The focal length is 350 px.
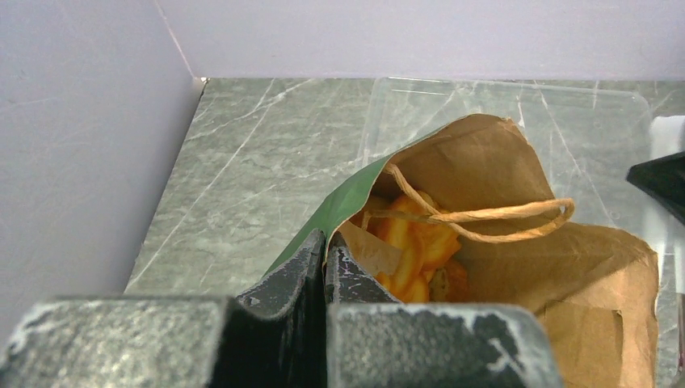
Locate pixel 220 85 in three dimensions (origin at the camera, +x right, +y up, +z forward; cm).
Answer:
(-20.7, 18.9, 59.2)

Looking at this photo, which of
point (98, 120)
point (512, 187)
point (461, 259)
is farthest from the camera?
point (98, 120)

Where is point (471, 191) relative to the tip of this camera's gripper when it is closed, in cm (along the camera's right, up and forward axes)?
(8.6, 2.0, 6.5)

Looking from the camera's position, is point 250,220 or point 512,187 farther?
point 250,220

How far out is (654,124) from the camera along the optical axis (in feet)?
1.52

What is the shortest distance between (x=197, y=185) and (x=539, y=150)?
0.48 meters

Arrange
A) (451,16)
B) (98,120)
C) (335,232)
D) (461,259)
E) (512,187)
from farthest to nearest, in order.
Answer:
1. (451,16)
2. (98,120)
3. (461,259)
4. (512,187)
5. (335,232)

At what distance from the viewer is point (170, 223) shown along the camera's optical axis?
18.21 inches

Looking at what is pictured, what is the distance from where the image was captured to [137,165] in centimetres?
47.6

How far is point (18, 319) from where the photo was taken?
1.049 feet

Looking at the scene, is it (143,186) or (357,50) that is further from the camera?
(357,50)

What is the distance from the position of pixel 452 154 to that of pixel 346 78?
1.375ft

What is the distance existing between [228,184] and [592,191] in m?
0.48

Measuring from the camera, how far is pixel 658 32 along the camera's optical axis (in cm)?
47.0

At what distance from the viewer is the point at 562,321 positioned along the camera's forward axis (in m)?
0.20

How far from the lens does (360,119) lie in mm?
527

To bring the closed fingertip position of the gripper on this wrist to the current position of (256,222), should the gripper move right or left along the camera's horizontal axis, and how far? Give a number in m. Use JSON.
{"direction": "left", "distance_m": 0.105}

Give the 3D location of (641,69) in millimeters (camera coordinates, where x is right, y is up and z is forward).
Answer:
(450, 189, 516)

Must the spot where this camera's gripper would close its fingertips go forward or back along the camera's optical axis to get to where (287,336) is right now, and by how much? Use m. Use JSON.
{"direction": "back", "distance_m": 0.096}

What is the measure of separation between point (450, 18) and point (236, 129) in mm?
351

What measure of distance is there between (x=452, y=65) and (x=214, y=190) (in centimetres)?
40.7

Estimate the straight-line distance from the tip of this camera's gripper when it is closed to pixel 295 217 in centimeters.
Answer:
30.9

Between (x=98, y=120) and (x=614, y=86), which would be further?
(x=614, y=86)

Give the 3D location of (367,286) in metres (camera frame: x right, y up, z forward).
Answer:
(0.007, -0.023, 0.088)

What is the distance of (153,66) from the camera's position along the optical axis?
0.51m

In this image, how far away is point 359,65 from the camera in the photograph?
0.56 m

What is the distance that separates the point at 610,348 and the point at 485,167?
11.2 cm
